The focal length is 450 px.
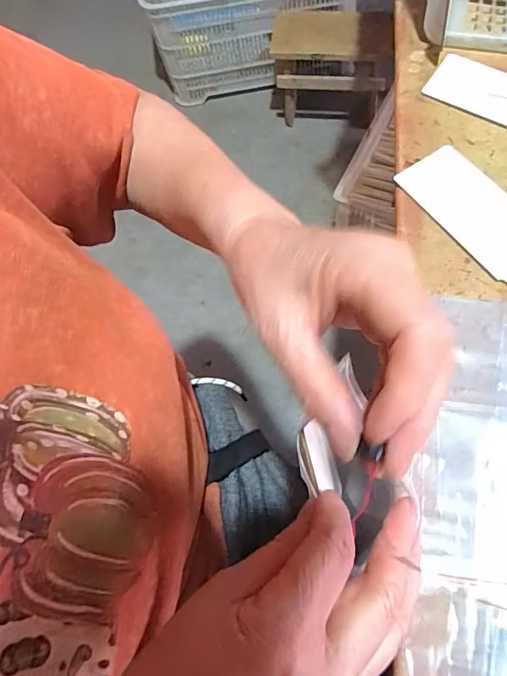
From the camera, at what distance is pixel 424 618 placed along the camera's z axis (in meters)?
0.254

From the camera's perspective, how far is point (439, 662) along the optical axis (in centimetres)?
24.5

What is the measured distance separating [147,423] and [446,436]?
187mm

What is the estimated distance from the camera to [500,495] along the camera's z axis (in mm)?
269

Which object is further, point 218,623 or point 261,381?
point 261,381

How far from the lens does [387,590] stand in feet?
0.595

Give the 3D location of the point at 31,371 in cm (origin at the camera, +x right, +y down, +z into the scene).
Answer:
(-10.2, 1.4, 23.0)

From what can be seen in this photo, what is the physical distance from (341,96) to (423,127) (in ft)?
3.428

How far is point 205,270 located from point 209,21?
72.9cm

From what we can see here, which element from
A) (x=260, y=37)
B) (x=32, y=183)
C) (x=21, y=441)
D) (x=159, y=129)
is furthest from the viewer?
(x=260, y=37)

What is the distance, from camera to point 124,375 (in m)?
0.271

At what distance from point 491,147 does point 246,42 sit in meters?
1.195

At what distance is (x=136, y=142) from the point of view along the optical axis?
327mm

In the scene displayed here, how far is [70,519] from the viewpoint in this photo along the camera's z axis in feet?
0.785

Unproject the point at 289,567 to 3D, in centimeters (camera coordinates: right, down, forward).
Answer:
(1.5, 8.6, 17.9)

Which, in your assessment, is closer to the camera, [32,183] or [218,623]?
[218,623]

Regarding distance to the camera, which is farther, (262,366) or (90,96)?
(262,366)

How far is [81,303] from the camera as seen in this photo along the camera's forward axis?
260 mm

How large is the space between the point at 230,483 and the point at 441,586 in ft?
0.623

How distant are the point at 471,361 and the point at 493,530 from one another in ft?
0.352

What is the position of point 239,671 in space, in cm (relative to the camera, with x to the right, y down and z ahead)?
(-0.3, 11.1, 16.1)

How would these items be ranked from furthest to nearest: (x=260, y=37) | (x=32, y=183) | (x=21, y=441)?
1. (x=260, y=37)
2. (x=32, y=183)
3. (x=21, y=441)

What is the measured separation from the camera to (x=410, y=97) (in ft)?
1.308
